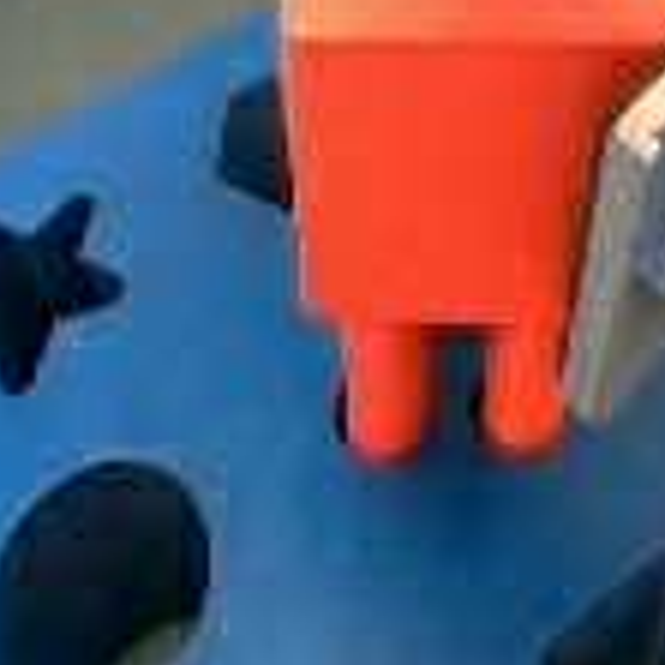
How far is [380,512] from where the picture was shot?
0.171 m

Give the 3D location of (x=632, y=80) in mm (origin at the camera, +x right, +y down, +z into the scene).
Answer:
(39, -25, 121)

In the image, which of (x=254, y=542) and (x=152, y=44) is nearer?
(x=254, y=542)

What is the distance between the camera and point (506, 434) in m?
0.171

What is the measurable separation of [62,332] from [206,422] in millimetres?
41

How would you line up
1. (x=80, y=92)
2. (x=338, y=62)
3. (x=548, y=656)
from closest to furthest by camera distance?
(x=338, y=62), (x=548, y=656), (x=80, y=92)

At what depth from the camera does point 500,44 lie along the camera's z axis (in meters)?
0.119

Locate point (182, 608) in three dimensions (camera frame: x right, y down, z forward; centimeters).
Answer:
(-3.3, 4.6, 20.9)

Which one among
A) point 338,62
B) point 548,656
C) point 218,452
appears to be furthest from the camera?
point 218,452

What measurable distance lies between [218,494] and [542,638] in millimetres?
64

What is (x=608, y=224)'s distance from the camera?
0.115 m

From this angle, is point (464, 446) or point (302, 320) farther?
point (302, 320)

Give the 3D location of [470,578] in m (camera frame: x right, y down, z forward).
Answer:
(0.024, 0.032, 0.162)

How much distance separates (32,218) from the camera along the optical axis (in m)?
0.228

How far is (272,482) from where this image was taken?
17.8cm

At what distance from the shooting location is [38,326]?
0.231 m

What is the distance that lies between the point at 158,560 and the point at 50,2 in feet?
0.730

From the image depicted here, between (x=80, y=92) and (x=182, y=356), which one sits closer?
(x=182, y=356)

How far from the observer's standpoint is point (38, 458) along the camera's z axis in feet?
0.627

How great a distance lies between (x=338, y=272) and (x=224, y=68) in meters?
0.115

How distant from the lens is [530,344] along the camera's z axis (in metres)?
0.161

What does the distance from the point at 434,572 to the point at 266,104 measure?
116mm
